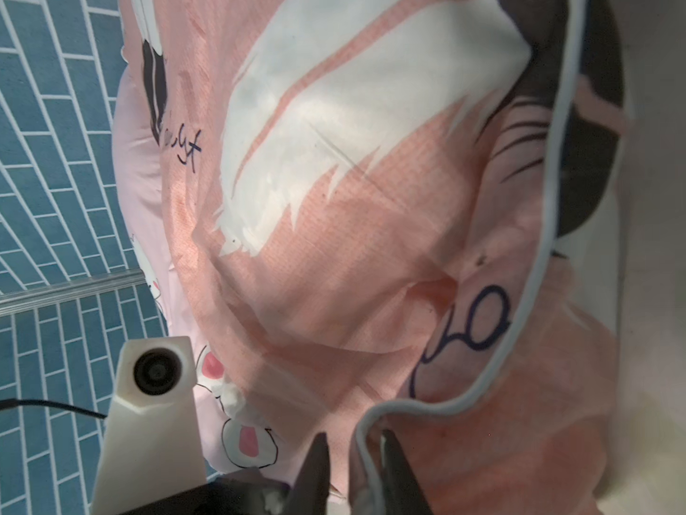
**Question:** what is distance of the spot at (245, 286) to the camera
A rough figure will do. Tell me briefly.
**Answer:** The camera is 0.19 metres from the spot at (245, 286).

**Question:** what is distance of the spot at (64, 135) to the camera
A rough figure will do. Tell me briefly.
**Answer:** That's 0.55 metres.

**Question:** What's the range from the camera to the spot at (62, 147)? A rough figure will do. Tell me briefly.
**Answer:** It's roughly 0.56 metres from the lens.

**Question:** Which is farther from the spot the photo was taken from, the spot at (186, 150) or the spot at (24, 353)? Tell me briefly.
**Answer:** Farther: the spot at (24, 353)

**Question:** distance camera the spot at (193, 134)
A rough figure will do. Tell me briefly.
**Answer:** Its depth is about 0.22 metres.

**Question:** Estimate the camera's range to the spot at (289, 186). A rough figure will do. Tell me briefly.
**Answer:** Close to 0.12 metres.

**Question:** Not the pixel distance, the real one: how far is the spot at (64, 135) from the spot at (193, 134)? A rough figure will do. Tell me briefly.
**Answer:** Approximately 0.51 metres.

